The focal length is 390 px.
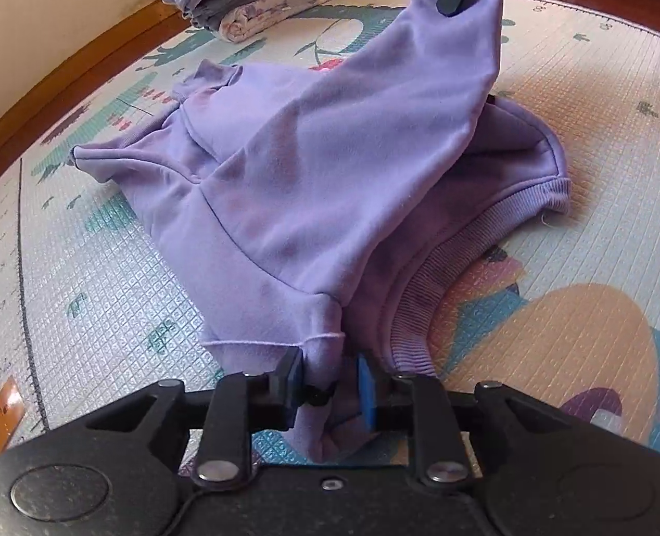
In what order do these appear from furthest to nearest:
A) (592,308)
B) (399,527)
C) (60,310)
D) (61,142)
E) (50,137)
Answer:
(50,137) > (61,142) > (60,310) > (592,308) > (399,527)

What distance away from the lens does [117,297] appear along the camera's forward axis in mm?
264

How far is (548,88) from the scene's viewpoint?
0.904ft

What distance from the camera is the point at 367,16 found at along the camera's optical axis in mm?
490

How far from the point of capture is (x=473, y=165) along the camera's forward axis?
8.83 inches

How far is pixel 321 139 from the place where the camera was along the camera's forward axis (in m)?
0.225

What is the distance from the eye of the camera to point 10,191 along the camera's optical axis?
0.571 m

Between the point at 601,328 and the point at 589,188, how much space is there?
9.9cm

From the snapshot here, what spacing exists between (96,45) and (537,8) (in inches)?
60.01

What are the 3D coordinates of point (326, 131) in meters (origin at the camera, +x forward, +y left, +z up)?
(0.225, 0.002, 0.082)

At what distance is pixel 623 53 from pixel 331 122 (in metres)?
0.365

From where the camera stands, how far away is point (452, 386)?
16.4 centimetres

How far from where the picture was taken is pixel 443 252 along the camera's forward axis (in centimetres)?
19.9

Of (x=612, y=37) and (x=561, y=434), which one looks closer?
(x=561, y=434)

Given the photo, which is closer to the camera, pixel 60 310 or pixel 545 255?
pixel 545 255

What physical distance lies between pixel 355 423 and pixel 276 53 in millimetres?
499

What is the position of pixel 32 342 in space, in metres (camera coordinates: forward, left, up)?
(0.269, 0.267, -0.067)

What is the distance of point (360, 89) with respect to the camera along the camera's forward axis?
0.749 feet

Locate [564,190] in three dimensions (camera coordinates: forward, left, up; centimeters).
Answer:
(19.5, -13.7, 4.5)

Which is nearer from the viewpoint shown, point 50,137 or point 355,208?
point 355,208

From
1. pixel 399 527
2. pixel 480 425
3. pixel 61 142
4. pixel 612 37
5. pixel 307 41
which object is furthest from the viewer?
pixel 61 142

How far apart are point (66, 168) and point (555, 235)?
63.2 centimetres

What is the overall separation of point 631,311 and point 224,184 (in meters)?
0.251
